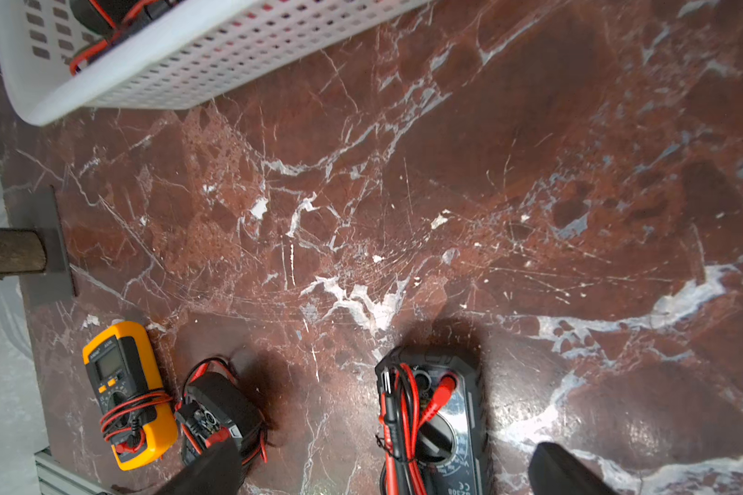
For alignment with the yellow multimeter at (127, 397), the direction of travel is left.
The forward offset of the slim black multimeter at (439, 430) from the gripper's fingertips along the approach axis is 0.071 meters.
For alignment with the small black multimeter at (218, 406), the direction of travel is left.
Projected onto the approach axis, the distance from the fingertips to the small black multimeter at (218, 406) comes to 0.117 meters.
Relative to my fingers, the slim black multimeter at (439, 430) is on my right.
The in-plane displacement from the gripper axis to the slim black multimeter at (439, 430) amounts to 0.035 meters to the right and 0.078 meters down.
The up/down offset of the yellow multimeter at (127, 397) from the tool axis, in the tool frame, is 0.165 meters down.
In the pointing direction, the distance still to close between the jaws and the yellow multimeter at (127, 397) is 0.177 meters.
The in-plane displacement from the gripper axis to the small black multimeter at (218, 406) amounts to 0.133 meters to the left and 0.110 meters down.
